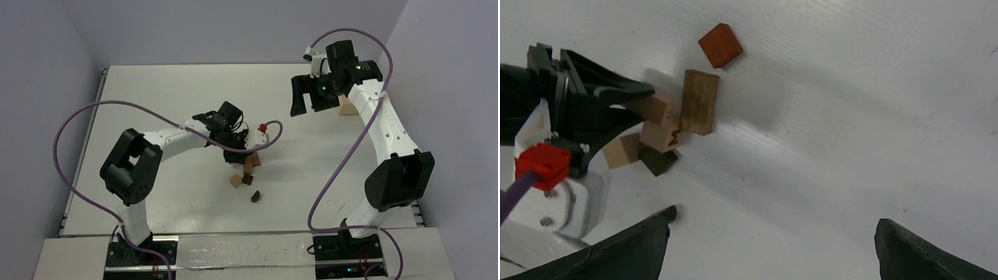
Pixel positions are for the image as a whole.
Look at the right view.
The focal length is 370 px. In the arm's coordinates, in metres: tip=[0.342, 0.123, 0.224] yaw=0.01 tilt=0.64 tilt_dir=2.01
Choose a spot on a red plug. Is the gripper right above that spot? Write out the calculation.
Red plug: pixel (542, 164)
Going straight down, the gripper lands at: (848, 133)
Gap right in the image ≈ -0.125 m
Gap up in the image ≈ 0.014 m (as if seen from straight overhead; perspective puts the point's pixel below the landing spot)
Image right, in the arm's axes = (cos(yaw), sin(yaw)) = (cos(0.01), sin(0.01)) = (1.000, 0.010)
Image up, in the arm's axes = (-sin(yaw), cos(yaw)) = (-0.010, 1.000)
Move = gap right × image right + gap up × image up = -0.125 × (1.000, 0.010) + 0.014 × (-0.010, 1.000) = (-0.125, 0.013) m
Target = tip + move = (0.342, 0.123) + (-0.125, 0.013) = (0.217, 0.136) m
Length of the move = √((-0.125)² + 0.013²) = 0.126 m
Lined up (within 0.02 m)? 0.126 ≥ 0.02, so no
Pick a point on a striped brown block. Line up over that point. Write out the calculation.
Striped brown block: pixel (700, 101)
Going straight down, the gripper lands at: (848, 133)
Gap right in the image ≈ -0.142 m
Gap up in the image ≈ 0.027 m
Image right, in the arm's axes = (cos(yaw), sin(yaw)) = (cos(0.01), sin(0.01)) = (1.000, 0.010)
Image up, in the arm's axes = (-sin(yaw), cos(yaw)) = (-0.010, 1.000)
Move = gap right × image right + gap up × image up = -0.142 × (1.000, 0.010) + 0.027 × (-0.010, 1.000) = (-0.142, 0.026) m
Target = tip + move = (0.342, 0.123) + (-0.142, 0.026) = (0.200, 0.149) m
Length of the move = √((-0.142)² + 0.026²) = 0.144 m
Already lined up (within 0.02 m)? 0.144 ≥ 0.02, so no
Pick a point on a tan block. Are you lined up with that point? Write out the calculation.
Tan block: pixel (659, 110)
Going straight down, the gripper lands at: (848, 133)
Gap right in the image ≈ -0.171 m
Gap up in the image ≈ 0.021 m
Image right, in the arm's axes = (cos(yaw), sin(yaw)) = (cos(0.01), sin(0.01)) = (1.000, 0.010)
Image up, in the arm's axes = (-sin(yaw), cos(yaw)) = (-0.010, 1.000)
Move = gap right × image right + gap up × image up = -0.171 × (1.000, 0.010) + 0.021 × (-0.010, 1.000) = (-0.171, 0.019) m
Target = tip + move = (0.342, 0.123) + (-0.171, 0.019) = (0.171, 0.142) m
Length of the move = √((-0.171)² + 0.019²) = 0.172 m
Lined up (within 0.02 m)? 0.172 ≥ 0.02, so no
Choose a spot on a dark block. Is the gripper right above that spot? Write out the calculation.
Dark block: pixel (659, 161)
Going straight down, the gripper lands at: (848, 133)
Gap right in the image ≈ -0.198 m
Gap up in the image ≈ -0.038 m
Image right, in the arm's axes = (cos(yaw), sin(yaw)) = (cos(0.01), sin(0.01)) = (1.000, 0.010)
Image up, in the arm's axes = (-sin(yaw), cos(yaw)) = (-0.010, 1.000)
Move = gap right × image right + gap up × image up = -0.198 × (1.000, 0.010) + (-0.038) × (-0.010, 1.000) = (-0.198, -0.040) m
Target = tip + move = (0.342, 0.123) + (-0.198, -0.040) = (0.144, 0.083) m
Length of the move = √((-0.198)² + (-0.040)²) = 0.202 m
Lined up (within 0.02 m)? 0.202 ≥ 0.02, so no
